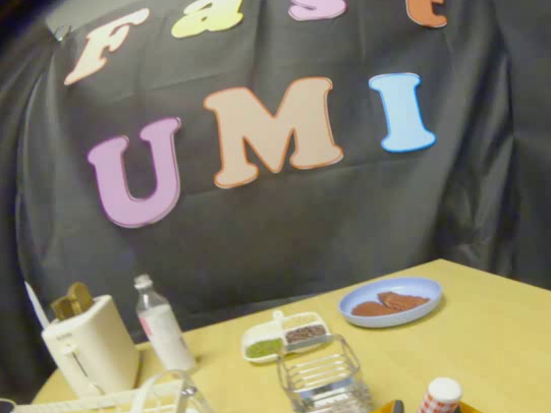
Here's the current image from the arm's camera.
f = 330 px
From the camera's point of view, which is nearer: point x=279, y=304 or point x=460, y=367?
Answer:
point x=460, y=367
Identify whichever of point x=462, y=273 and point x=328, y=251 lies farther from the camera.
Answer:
point x=328, y=251
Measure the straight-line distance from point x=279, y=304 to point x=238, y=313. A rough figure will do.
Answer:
13 cm
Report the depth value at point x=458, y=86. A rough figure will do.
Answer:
92 cm
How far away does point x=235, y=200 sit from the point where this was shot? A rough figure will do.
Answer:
92 cm
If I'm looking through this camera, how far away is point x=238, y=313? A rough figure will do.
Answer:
92 cm
